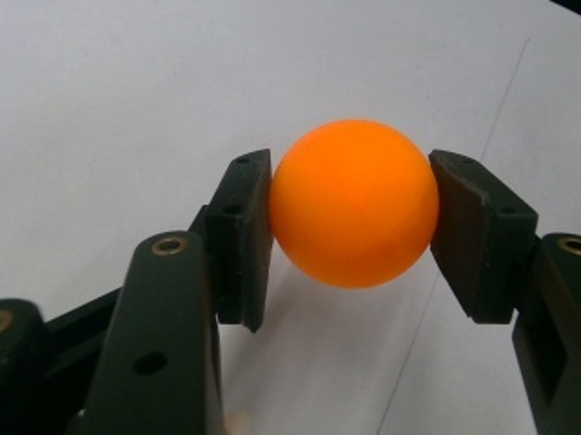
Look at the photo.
**Question:** How much distance separates the camera from the orange ball located at (x=354, y=200)?
**Answer:** It's 0.077 m away.

**Question:** i need the depth for pixel (x=182, y=196)
**Answer:** Somewhere near 0.147 m.

**Question:** Tell me if pixel (x=454, y=336) is beyond 0.06 m from the camera.
**Answer:** Yes.

**Question:** Is pixel (x=117, y=169) nearer the camera than pixel (x=433, y=115), or is it the reverse?
**Answer:** Pixel (x=117, y=169), it seems.

